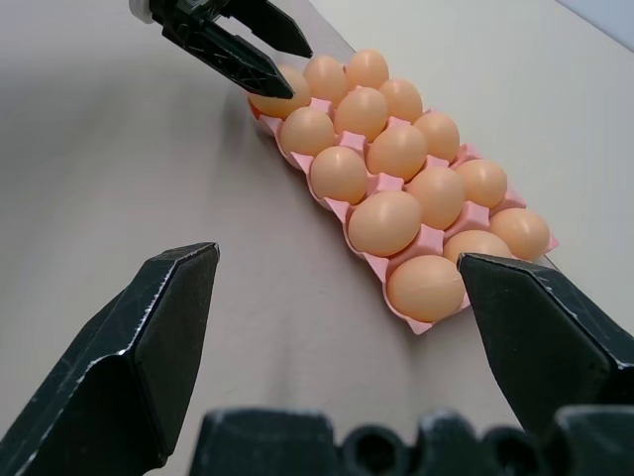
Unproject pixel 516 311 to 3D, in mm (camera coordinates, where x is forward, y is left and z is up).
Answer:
(77, -40, -15)

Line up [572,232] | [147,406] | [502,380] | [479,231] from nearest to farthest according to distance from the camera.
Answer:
[147,406]
[502,380]
[479,231]
[572,232]

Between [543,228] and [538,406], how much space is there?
0.217 meters

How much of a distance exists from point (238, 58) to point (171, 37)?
0.048 metres

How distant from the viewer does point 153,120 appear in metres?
0.322

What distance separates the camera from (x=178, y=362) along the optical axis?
0.072m

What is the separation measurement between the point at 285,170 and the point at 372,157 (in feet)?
0.236

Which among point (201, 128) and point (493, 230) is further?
point (201, 128)

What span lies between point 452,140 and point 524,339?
0.804 feet

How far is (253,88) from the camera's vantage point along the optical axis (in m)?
0.272

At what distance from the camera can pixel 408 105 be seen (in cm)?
31.4

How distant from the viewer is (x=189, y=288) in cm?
7.9

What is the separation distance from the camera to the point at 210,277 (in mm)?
97

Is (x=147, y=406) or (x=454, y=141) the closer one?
(x=147, y=406)

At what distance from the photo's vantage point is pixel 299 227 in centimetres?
28.5

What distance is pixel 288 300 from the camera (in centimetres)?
24.9

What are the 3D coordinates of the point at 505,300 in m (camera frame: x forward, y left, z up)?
(0.081, -0.040, -0.014)

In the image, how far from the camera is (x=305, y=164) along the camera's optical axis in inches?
10.70

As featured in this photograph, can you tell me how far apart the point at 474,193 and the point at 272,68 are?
16.1 cm

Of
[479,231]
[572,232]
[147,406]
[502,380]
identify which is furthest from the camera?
[572,232]

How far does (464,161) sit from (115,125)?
0.278 m

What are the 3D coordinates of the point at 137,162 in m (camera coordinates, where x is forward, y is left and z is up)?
(0.295, 0.133, 0.054)

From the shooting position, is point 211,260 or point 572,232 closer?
point 211,260
